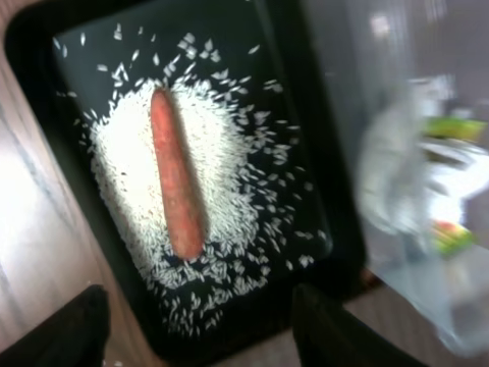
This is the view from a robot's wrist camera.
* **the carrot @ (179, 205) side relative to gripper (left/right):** left
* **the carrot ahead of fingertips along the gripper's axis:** 140 mm
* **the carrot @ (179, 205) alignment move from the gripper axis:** 12 mm to the left, 49 mm down
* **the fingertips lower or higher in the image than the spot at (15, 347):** higher
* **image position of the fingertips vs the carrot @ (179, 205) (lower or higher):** lower
